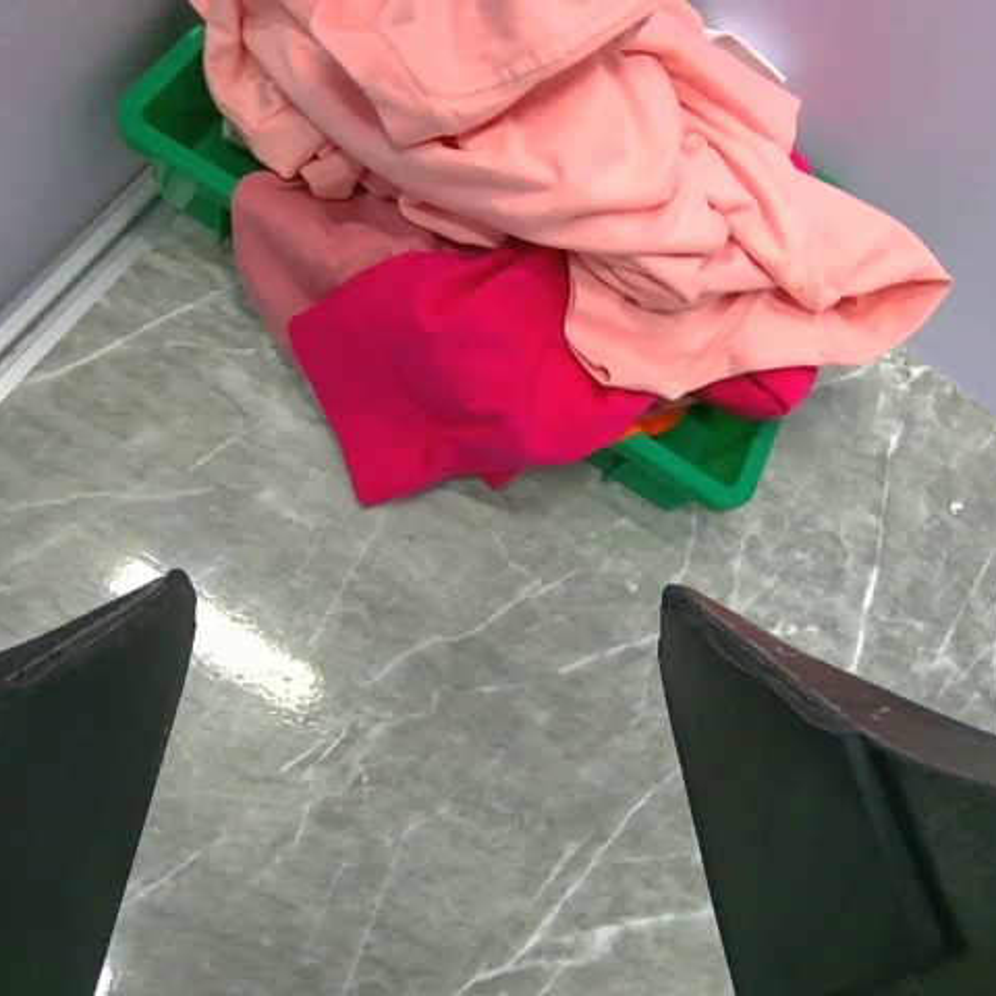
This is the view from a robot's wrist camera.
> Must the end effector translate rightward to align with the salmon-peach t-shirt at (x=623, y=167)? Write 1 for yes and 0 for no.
1
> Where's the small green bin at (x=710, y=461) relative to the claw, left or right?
right
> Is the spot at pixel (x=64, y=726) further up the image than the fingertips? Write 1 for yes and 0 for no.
0
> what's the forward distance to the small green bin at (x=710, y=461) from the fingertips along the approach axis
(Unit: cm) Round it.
23 centimetres
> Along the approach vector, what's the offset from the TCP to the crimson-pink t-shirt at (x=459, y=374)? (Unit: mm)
204 millimetres
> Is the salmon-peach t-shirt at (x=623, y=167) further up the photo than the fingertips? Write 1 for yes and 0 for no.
1
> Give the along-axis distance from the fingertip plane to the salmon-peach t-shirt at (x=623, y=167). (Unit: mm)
247 millimetres
